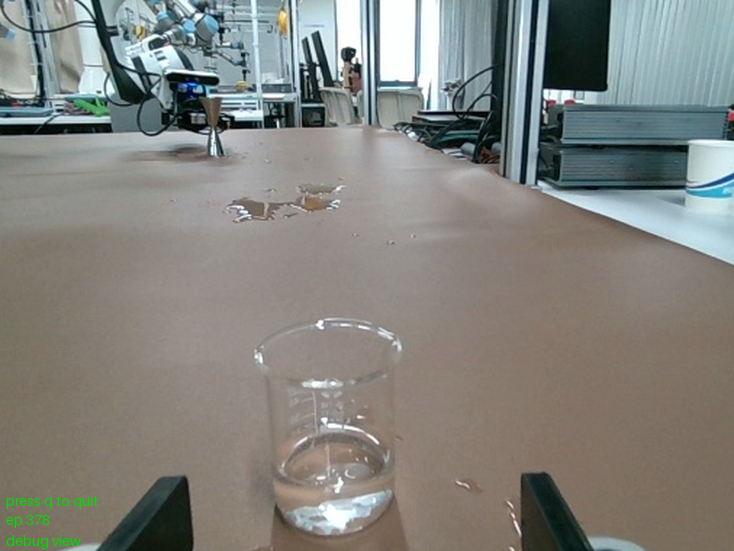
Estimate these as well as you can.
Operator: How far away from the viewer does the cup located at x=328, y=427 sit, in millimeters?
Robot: 215
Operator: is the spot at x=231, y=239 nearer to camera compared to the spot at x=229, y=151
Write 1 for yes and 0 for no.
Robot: 1
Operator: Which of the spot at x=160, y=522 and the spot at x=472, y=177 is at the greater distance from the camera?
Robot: spot at x=472, y=177
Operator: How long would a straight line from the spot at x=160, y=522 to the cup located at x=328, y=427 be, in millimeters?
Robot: 89
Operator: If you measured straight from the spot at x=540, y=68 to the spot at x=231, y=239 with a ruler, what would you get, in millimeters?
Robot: 462
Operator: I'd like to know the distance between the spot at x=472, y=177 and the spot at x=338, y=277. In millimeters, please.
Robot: 483
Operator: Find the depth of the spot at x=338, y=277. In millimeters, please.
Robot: 446
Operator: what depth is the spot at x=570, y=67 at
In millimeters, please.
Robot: 1121
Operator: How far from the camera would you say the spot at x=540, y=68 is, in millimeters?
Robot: 723
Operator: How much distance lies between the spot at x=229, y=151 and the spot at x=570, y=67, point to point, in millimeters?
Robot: 744
